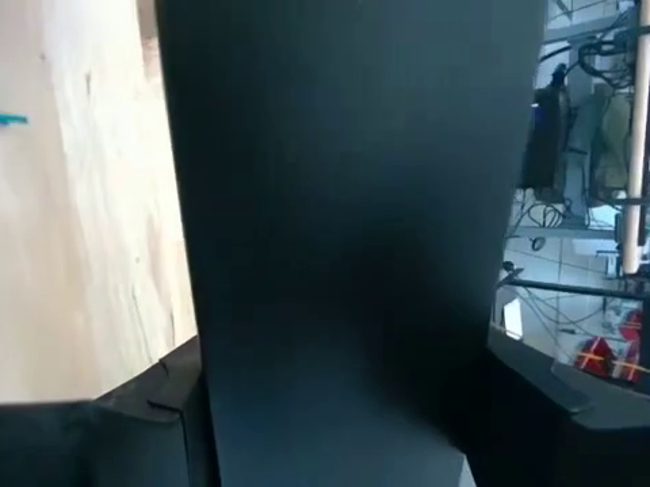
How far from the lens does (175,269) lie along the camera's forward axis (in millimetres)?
235

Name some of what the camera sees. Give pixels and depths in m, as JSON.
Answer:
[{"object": "flat black strip", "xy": [336, 203], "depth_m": 0.058}]

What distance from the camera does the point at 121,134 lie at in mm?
207

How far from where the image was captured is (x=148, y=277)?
222 millimetres

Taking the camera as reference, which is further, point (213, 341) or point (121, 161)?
point (121, 161)

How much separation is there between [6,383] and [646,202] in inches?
90.97

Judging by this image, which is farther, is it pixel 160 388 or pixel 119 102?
pixel 119 102

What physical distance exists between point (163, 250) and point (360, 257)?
19.0cm

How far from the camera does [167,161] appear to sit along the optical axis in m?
0.227

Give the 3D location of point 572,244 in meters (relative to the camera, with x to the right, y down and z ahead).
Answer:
(1.444, 0.005, 2.640)

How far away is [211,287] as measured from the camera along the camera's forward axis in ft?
0.194

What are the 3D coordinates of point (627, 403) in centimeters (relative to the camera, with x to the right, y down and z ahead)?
(4.2, 2.2, 6.2)

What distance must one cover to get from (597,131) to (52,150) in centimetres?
253.9

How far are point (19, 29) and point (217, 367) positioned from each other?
0.187 m

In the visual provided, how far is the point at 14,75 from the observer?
0.171 metres

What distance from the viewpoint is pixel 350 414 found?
7.2 centimetres

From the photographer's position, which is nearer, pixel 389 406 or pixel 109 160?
pixel 389 406

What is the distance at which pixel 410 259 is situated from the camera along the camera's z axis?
6.4cm
